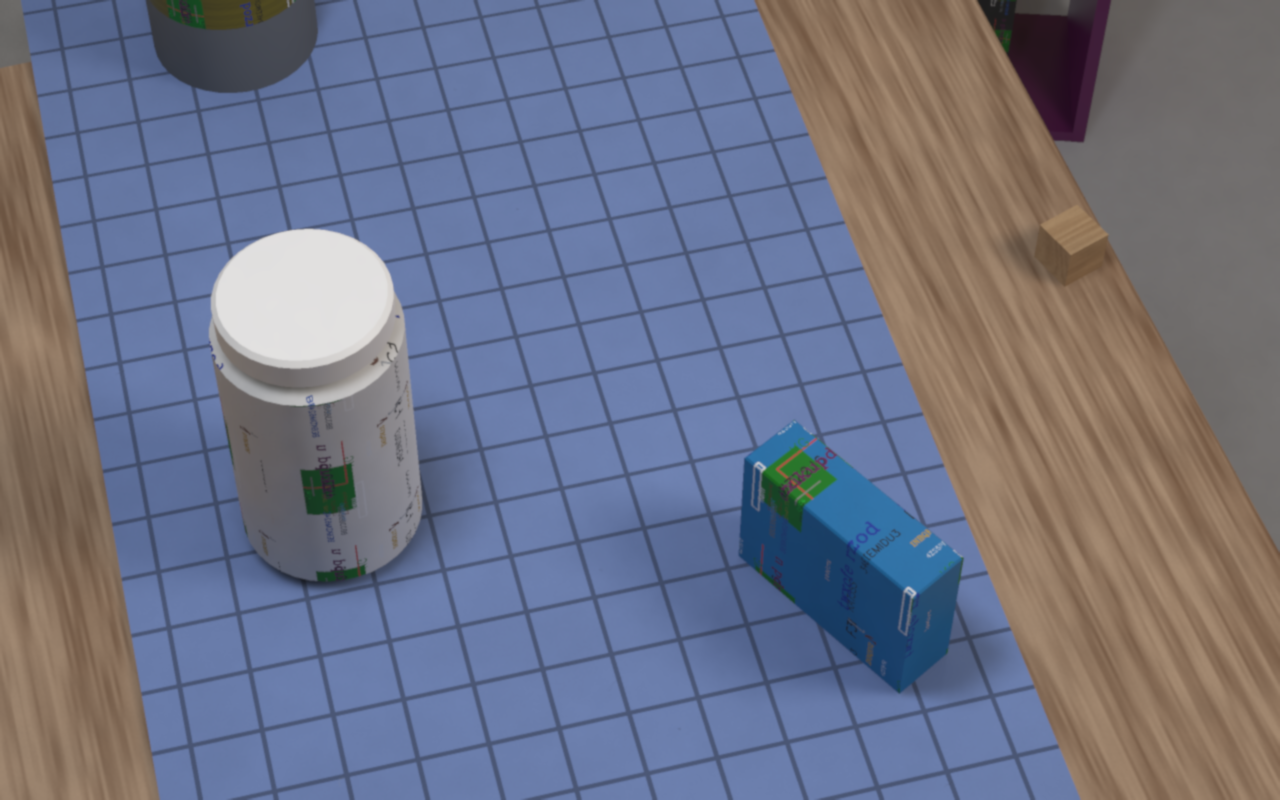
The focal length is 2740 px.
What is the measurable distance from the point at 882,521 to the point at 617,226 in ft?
0.78

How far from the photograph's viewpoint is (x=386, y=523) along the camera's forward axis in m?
1.06

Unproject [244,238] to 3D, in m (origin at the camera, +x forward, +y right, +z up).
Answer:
(1.196, -0.173, 0.070)

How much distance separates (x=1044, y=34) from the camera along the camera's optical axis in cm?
258.0

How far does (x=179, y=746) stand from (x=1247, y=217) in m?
1.62

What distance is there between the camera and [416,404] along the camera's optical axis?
1.14m

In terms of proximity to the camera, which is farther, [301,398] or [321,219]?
[321,219]

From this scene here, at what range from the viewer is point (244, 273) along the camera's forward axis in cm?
100.2

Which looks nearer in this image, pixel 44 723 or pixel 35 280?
pixel 44 723

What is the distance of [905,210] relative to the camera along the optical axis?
47.71 inches

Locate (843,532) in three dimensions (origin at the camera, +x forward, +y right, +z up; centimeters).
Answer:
(102.0, 7.6, -4.9)

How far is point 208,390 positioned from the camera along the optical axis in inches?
45.05

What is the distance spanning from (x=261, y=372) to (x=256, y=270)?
4.2 centimetres

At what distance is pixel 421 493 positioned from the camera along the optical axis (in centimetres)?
110.3

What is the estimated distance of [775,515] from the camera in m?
1.05

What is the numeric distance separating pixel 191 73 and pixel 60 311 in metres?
0.14

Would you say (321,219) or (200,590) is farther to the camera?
(321,219)

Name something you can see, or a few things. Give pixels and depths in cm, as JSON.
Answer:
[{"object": "cube", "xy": [1071, 245], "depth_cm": 117.2}, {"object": "box", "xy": [848, 555], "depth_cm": 102.2}]
